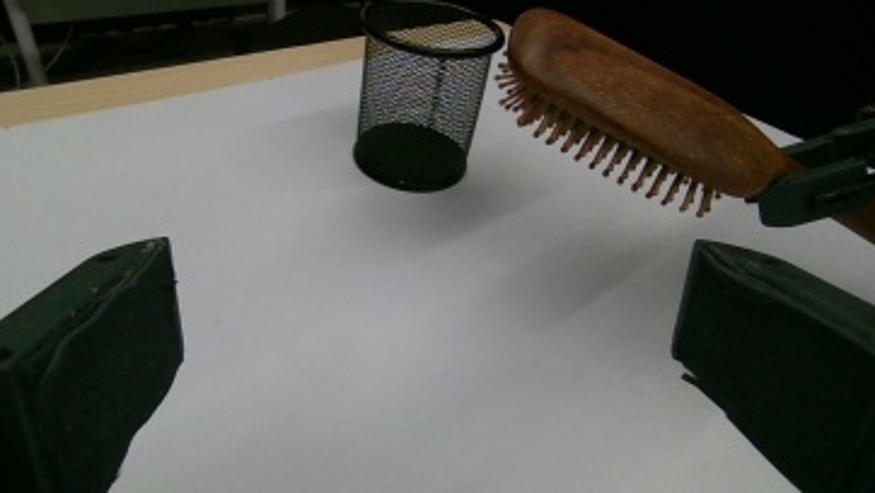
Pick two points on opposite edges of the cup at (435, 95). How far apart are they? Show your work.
Actual size: about 7.6 cm
Endpoints: (361, 92), (482, 98)
Size in pixels = sqrt((482 - 361)^2 + (98 - 92)^2) = 121 px
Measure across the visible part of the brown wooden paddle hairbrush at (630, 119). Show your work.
Actual size: about 12.5 cm
Endpoints: (508, 54), (762, 189)
Size in pixels = sqrt((762 - 508)^2 + (189 - 54)^2) = 288 px
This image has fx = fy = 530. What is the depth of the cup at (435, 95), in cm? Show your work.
Distance = focal length * actual size / size in pixels = 530 * 7.6 / 121 = 33.3 cm
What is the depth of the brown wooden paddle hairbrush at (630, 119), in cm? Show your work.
Distance = focal length * actual size / size in pixels = 530 * 12.5 / 288 = 23.0 cm
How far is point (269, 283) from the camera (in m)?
0.280
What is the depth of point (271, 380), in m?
0.237
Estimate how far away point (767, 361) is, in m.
0.074
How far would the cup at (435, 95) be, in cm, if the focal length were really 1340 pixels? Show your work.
Distance = focal length * actual size / size in pixels = 1340 * 7.6 / 121 = 84.2 cm
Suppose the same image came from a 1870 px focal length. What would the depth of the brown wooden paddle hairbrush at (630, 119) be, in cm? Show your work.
Distance = focal length * actual size / size in pixels = 1870 * 12.5 / 288 = 81.2 cm
